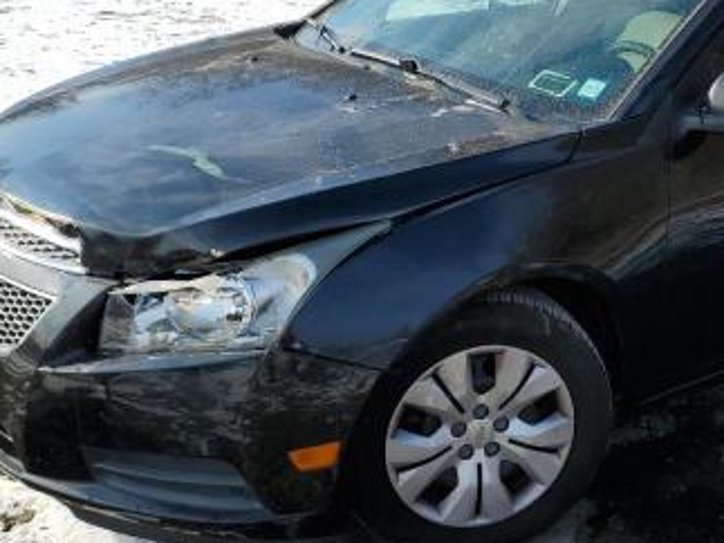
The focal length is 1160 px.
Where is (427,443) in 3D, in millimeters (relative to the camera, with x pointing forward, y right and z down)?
(2894, 163, 423)

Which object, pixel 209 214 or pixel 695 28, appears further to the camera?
pixel 695 28

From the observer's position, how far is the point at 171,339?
106 inches

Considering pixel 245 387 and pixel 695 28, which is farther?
pixel 695 28

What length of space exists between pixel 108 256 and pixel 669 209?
1.48 metres

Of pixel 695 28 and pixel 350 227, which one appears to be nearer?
pixel 350 227

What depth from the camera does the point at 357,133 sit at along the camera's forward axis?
3.10 metres

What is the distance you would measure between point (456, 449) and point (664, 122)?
106 centimetres

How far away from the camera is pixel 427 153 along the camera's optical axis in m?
2.93

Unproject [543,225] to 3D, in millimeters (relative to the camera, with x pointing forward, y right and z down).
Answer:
(2898, 459, -116)

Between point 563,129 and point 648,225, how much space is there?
0.36 metres

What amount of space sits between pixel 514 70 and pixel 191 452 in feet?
4.90

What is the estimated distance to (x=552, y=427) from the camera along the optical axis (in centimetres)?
303

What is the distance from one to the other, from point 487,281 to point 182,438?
0.79 m

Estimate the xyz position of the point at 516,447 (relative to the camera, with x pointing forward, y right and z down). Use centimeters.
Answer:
(300, 40, 45)

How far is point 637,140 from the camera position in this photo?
307cm

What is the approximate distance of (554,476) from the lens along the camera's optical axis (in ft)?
10.1

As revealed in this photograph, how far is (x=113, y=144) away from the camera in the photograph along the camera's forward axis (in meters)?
3.17

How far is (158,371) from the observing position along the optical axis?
2667 mm

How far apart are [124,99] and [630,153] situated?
152cm

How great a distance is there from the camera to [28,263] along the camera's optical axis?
2887mm
